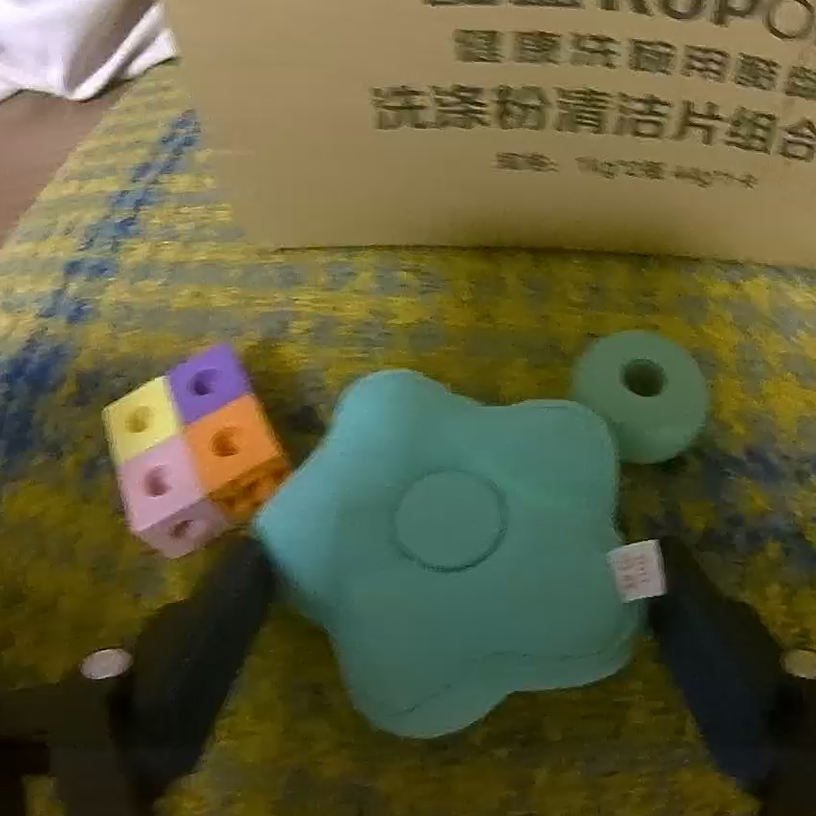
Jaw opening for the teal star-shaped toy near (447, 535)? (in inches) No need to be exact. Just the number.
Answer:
3
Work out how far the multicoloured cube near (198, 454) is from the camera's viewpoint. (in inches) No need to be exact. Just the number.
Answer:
5
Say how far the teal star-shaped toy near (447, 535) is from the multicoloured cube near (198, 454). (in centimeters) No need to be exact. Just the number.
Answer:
6
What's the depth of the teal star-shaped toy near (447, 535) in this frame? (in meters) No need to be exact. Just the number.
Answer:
0.11
